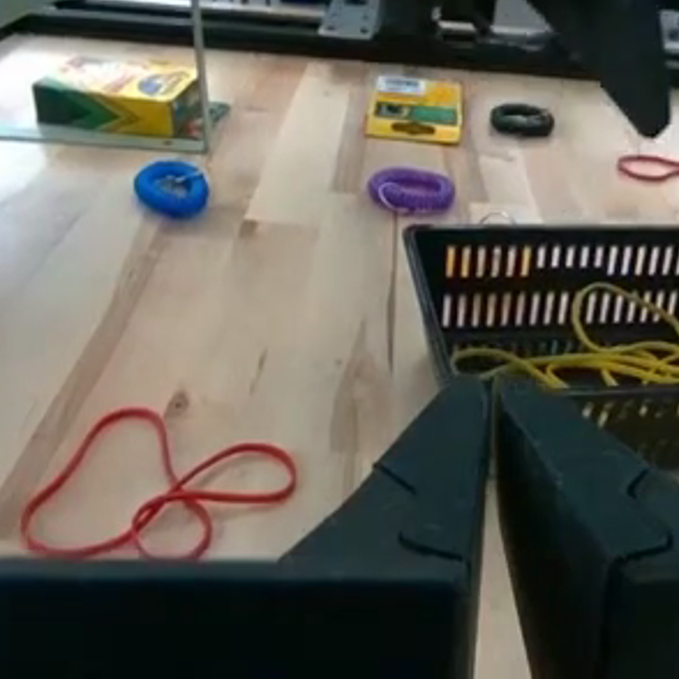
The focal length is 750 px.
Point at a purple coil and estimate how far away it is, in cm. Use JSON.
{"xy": [407, 190], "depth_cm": 47.2}
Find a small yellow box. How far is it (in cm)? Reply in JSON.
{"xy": [412, 114], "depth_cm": 58.6}
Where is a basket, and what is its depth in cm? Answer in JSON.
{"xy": [500, 273], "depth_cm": 34.1}
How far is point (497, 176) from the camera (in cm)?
51.7
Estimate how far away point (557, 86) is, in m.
0.704
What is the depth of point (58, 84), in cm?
51.7
